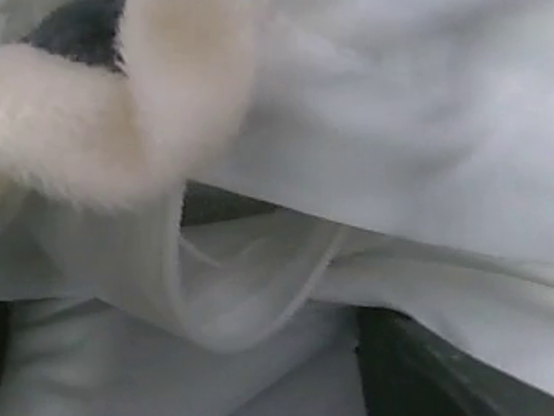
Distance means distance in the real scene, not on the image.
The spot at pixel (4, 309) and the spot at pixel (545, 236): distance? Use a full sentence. The 3D distance between the spot at pixel (4, 309) and the spot at pixel (545, 236) comes to 10.5 centimeters.
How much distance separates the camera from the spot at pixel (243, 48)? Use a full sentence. The picture puts the spot at pixel (243, 48) at a depth of 10.0 centimeters.
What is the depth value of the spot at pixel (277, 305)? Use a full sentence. The estimated depth of the spot at pixel (277, 305) from the camera is 12.9 centimeters.
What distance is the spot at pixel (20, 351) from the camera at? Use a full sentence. From where the picture was taken, the spot at pixel (20, 351) is about 13.5 centimeters away.
